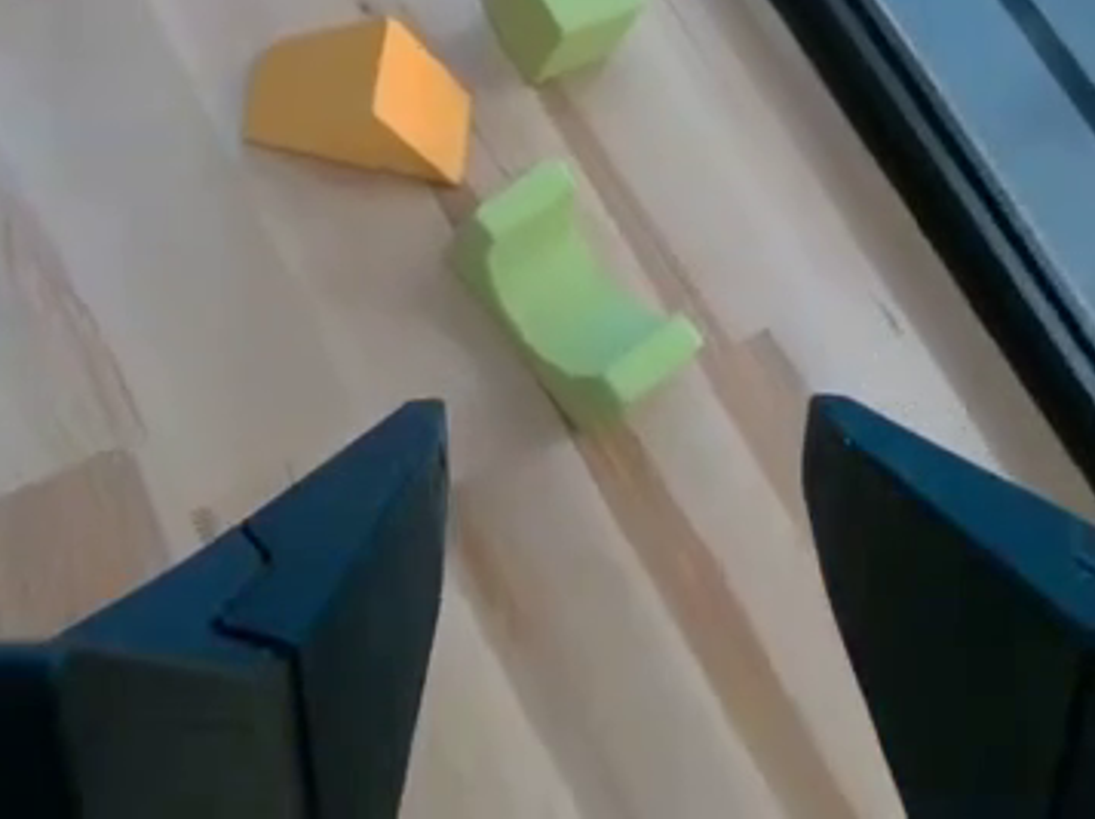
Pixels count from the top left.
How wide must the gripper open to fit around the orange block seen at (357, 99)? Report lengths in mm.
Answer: 37 millimetres
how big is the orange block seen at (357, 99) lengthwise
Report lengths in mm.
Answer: 57 millimetres
